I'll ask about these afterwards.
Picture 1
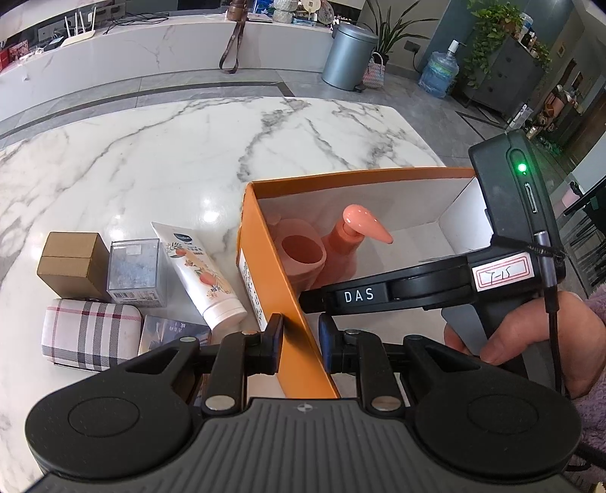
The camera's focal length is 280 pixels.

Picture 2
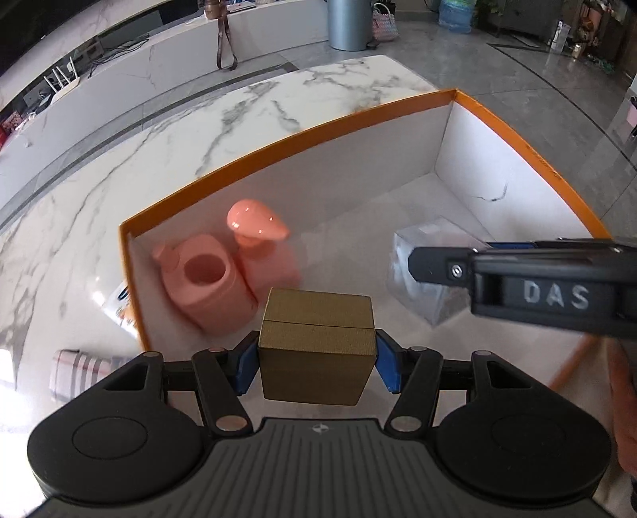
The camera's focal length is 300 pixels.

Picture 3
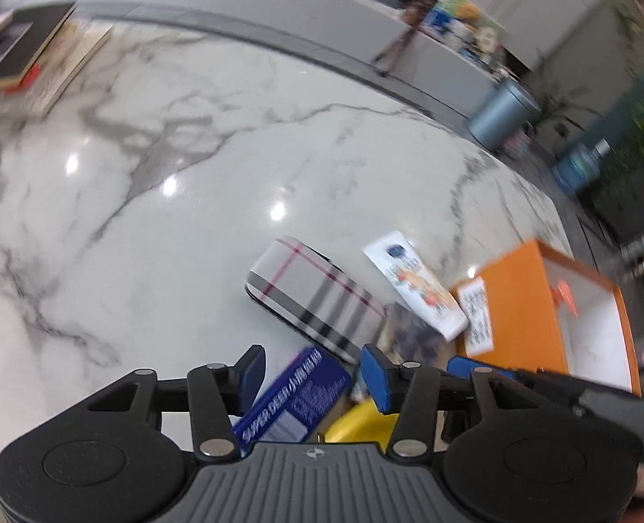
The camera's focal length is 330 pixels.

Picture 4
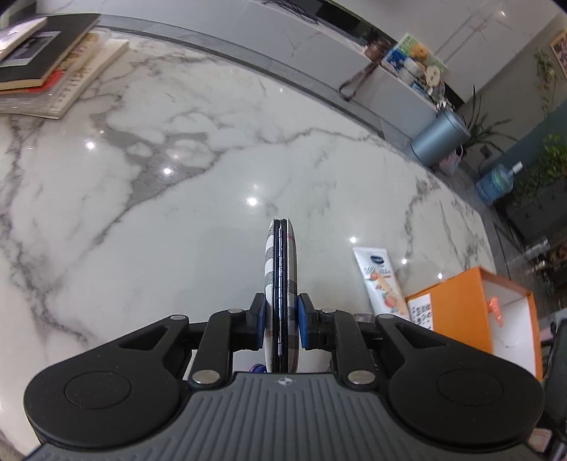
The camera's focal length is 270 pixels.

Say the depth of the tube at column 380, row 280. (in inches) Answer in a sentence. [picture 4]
I'd say 11.0 inches.
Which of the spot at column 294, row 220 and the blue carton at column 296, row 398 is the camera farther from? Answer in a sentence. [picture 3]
The spot at column 294, row 220 is farther.
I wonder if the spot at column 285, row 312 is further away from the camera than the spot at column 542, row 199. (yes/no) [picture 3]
no
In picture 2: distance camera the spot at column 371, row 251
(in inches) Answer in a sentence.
The depth is 10.6 inches.
